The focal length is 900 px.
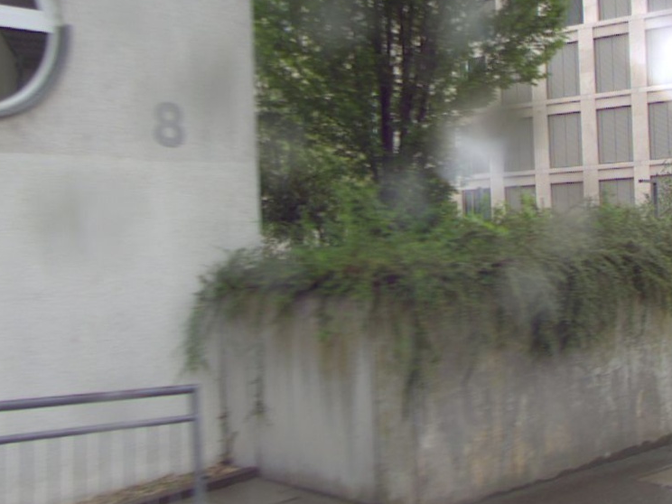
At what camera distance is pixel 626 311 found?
688 cm

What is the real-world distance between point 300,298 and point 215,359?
3.51 ft

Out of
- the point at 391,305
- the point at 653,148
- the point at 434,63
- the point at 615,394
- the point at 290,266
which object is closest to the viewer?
the point at 391,305

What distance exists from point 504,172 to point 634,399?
4618cm

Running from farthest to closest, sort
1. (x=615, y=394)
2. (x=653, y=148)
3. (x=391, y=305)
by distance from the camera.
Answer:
(x=653, y=148), (x=615, y=394), (x=391, y=305)

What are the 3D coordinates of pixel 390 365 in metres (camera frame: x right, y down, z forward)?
(0.32, 0.65, 5.33)

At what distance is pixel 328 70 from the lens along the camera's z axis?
7801 mm

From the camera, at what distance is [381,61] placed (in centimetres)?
804

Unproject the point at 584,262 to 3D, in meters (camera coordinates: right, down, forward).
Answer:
(1.79, 0.07, 6.49)

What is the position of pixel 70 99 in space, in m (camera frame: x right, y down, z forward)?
(-1.75, -0.96, 5.87)

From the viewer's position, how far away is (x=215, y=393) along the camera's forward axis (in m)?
6.64

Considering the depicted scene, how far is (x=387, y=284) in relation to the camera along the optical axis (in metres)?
5.30

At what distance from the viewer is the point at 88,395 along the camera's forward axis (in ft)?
19.4

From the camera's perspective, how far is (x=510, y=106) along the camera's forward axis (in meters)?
52.0

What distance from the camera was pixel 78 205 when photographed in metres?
5.91

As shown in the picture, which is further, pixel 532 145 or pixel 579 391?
pixel 532 145

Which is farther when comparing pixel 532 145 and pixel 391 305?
pixel 532 145

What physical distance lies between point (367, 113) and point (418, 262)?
2463mm

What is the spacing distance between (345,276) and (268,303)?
2.76 feet

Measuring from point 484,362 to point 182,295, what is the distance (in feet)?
7.26

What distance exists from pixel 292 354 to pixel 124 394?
1.19m

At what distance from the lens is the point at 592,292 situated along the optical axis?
6.32 metres

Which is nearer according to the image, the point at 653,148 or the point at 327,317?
the point at 327,317
